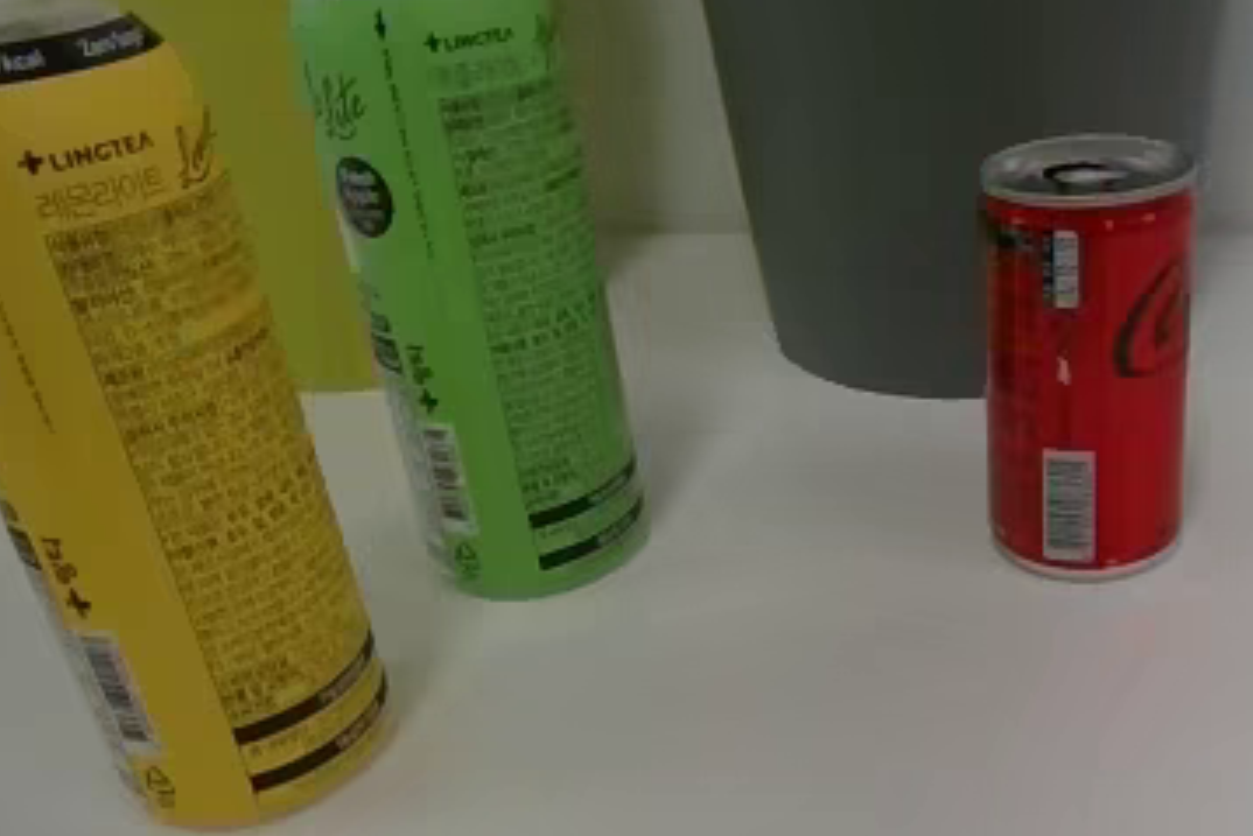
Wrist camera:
Question: If the green-label bottle at pixel (449, 145) tows the yellow-labelled plastic bottle at pixel (138, 418) behind it, which way is the pair heading in the image, right or left?
Answer: right

Question: Trimming the picture from its right side, which would disappear sooner: the yellow-labelled plastic bottle at pixel (138, 418) or the green-label bottle at pixel (449, 145)?
Answer: the green-label bottle

Question: Once the picture is rotated 180 degrees, which would have the larger top-origin y pixel value, the yellow-labelled plastic bottle at pixel (138, 418) or the green-label bottle at pixel (449, 145)?
Answer: the green-label bottle

